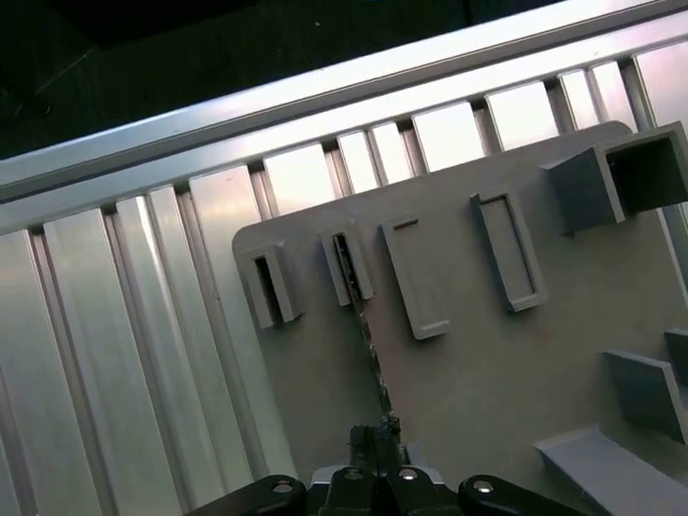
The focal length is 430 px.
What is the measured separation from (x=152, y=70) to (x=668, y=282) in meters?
1.159

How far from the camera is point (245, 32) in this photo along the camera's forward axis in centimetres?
104.9

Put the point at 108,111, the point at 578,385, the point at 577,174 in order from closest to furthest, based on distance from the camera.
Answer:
the point at 577,174
the point at 578,385
the point at 108,111

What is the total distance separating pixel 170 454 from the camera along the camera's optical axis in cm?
21.3

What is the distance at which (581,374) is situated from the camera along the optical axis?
206 mm

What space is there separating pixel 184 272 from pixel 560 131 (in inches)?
8.13

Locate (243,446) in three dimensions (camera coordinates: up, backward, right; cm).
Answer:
(-9.2, -21.3, -5.0)

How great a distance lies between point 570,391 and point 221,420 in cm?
17.3

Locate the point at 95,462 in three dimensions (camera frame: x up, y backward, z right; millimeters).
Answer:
(-101, -213, -125)

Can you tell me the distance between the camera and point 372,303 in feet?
0.683

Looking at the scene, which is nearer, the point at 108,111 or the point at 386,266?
the point at 386,266

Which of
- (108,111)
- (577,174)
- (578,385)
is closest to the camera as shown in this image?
(577,174)

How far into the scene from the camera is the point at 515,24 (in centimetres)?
21.6

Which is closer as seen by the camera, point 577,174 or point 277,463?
point 577,174

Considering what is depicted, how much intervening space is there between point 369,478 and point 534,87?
20.2 centimetres

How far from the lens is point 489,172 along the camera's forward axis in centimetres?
20.9

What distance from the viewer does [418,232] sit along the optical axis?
199 millimetres

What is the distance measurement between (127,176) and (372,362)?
15.5 cm

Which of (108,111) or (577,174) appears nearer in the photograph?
(577,174)

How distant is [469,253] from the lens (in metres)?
0.208

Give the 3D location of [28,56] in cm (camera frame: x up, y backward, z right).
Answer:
(51.9, -105.4, -78.5)

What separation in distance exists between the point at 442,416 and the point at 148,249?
0.553 ft

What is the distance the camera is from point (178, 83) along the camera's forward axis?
104.5cm
